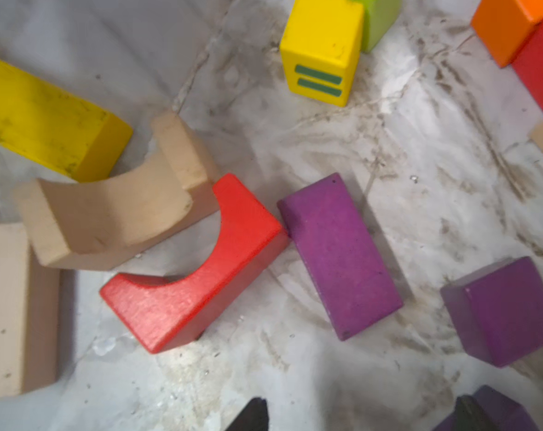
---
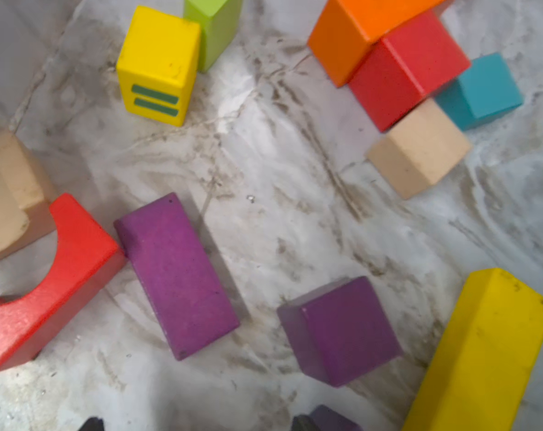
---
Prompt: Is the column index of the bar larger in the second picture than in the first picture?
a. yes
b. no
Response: b

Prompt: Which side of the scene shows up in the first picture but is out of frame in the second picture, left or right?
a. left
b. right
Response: a

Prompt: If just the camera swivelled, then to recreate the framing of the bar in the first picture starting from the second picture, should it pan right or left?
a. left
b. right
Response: a

